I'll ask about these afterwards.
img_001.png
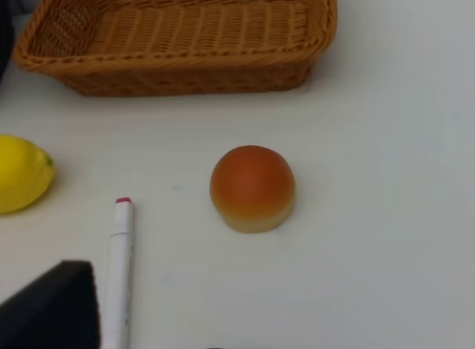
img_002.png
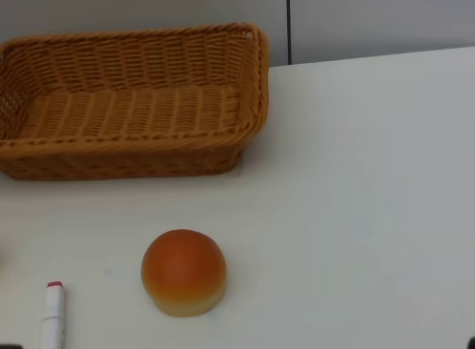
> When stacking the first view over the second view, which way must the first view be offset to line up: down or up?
down
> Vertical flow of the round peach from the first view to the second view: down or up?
down
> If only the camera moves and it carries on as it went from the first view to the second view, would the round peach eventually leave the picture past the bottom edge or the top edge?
the bottom edge
